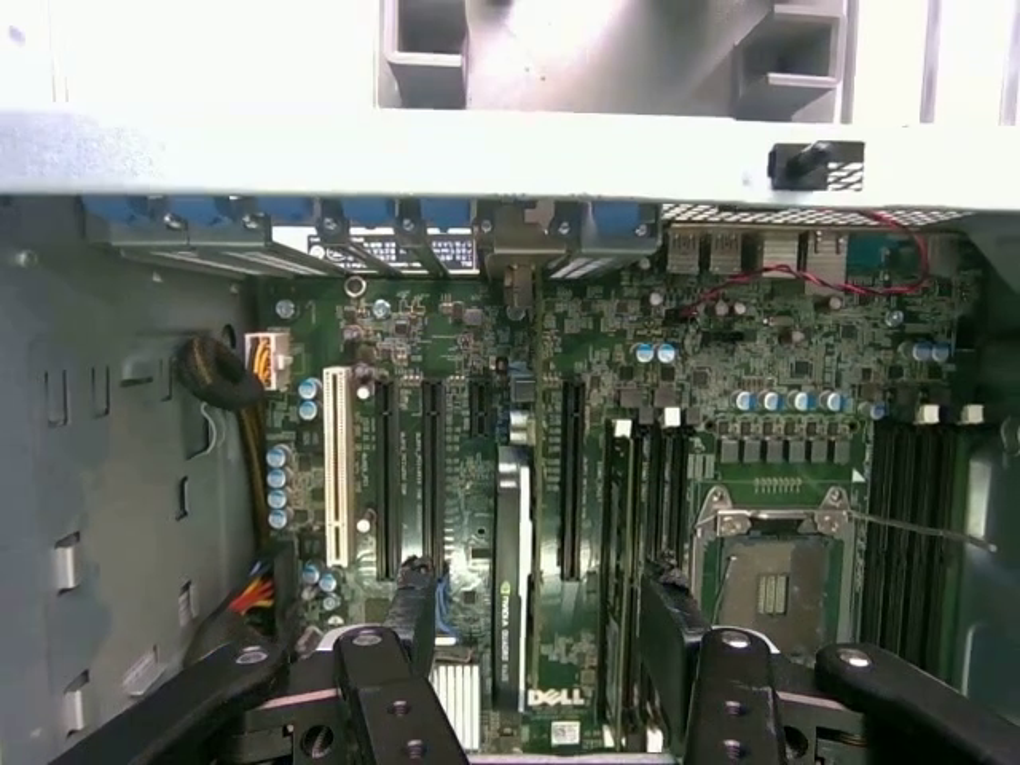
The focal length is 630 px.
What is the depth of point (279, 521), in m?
0.272
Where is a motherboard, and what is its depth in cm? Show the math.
Location: (628, 421)
Endpoints: (270, 518), (873, 473)
Size in pixels = √((873 - 270)² + (518 - 473)²) = 605 px
True size ≈ 27.2 cm
Distance = focal length · true size / size in pixels = 630 · 27.2 / 605 = 28.3 cm
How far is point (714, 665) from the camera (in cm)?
9.8
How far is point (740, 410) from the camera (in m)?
0.282
